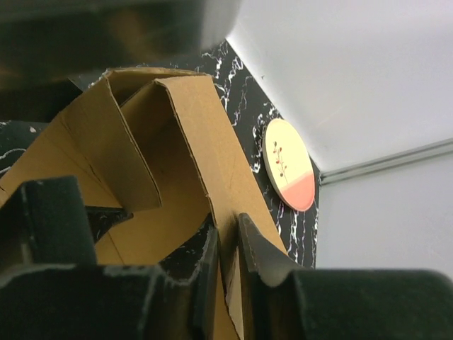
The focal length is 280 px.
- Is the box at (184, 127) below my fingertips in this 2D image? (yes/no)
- no
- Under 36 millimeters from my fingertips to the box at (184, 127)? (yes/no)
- no
